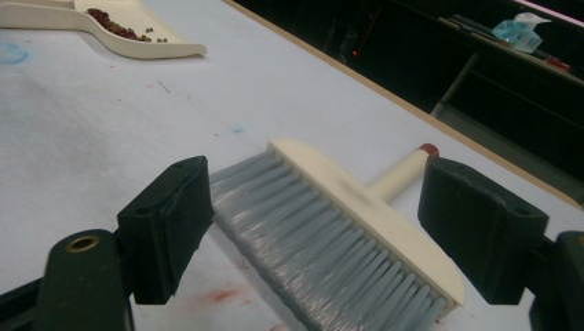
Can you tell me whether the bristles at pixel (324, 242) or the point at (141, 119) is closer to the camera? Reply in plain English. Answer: Measured from the camera, the closer of the bristles at pixel (324, 242) and the point at (141, 119) is the bristles at pixel (324, 242).
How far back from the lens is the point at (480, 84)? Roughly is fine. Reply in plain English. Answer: Relative to the camera, the point at (480, 84) sits at a depth of 143 cm.
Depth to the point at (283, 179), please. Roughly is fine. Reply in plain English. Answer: The distance from the camera to the point at (283, 179) comes out to 21 cm.
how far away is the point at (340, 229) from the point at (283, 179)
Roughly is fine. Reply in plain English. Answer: distance from the point at (283, 179) to the point at (340, 229) is roughly 5 cm
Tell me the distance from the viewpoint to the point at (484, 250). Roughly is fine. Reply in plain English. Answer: The point at (484, 250) sits 7 cm from the camera.
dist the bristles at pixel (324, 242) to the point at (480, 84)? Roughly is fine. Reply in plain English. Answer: The 3D distance between the bristles at pixel (324, 242) and the point at (480, 84) comes to 160 cm.
